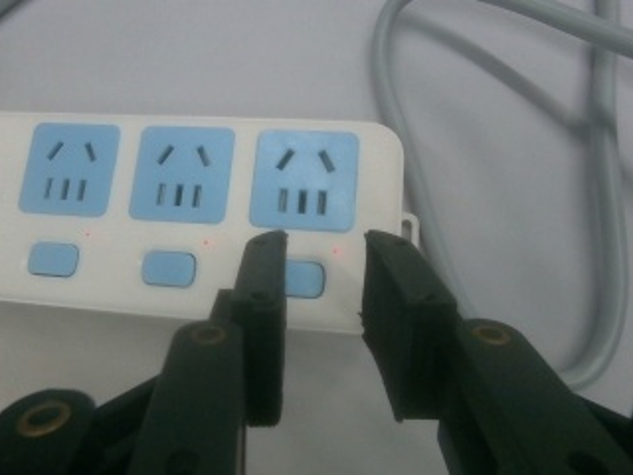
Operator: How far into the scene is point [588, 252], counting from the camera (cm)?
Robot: The depth is 16.2 cm.
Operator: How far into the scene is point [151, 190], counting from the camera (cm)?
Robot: The depth is 14.3 cm.
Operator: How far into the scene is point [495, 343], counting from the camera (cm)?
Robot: The depth is 7.0 cm.
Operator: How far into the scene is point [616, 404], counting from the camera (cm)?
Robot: The depth is 15.2 cm.
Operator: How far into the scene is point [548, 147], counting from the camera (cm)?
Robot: The depth is 17.1 cm.
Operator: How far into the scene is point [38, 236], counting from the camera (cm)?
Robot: The depth is 14.3 cm.
